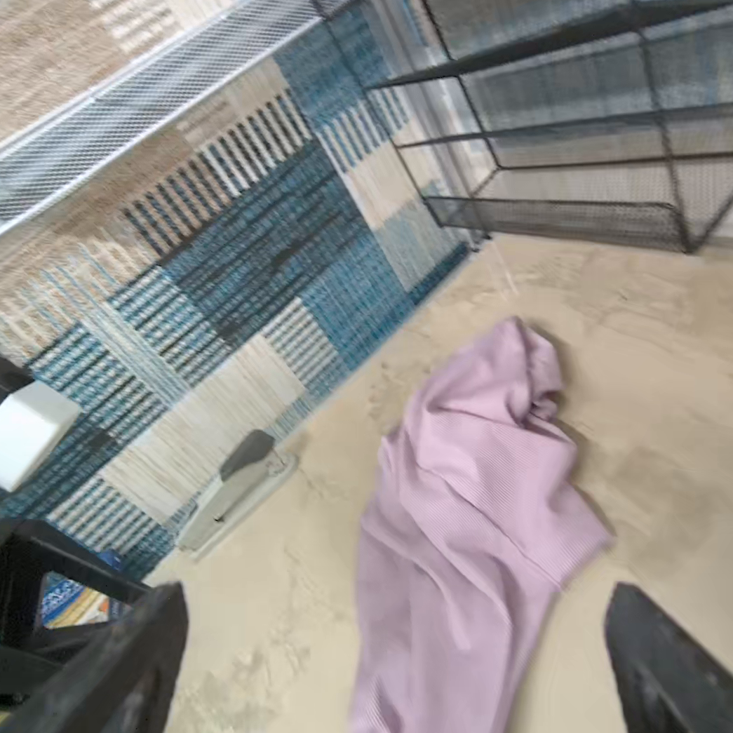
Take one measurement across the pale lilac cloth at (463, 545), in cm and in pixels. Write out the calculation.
Actual size ≈ 19.7 cm
Edge pixels: (360, 541), (597, 551)
Size in pixels = √((597 - 360)² + (551 - 541)²) = 237 px
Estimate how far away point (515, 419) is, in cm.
38.5
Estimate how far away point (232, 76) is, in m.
0.510
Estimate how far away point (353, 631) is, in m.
0.378
